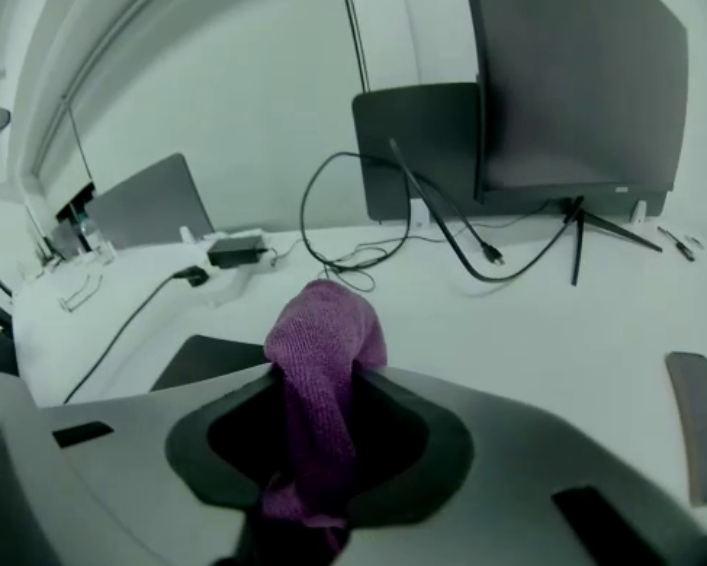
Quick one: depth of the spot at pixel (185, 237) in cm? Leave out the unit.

53.2

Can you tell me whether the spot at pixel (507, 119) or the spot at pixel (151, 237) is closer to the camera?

spot at pixel (507, 119)

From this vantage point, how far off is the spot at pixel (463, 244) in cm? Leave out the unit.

36.3

